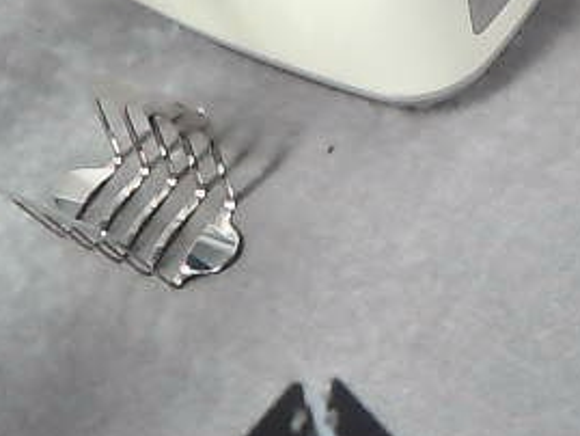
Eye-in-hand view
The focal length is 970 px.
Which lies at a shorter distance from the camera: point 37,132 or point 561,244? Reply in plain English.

Going with point 561,244.

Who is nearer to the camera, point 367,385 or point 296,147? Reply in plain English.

Pretty sure it's point 367,385.

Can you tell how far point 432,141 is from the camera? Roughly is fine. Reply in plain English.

The depth is 471 mm.

